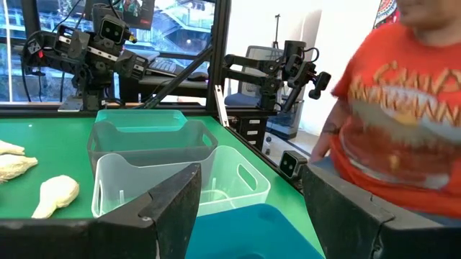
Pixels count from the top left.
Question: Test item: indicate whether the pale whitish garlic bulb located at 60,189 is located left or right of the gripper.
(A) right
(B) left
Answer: B

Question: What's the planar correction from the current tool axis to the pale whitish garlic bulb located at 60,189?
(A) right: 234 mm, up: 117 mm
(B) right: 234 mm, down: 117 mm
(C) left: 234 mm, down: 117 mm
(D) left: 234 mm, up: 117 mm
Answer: C

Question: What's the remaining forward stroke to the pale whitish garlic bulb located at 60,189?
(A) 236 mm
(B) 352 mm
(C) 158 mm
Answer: C

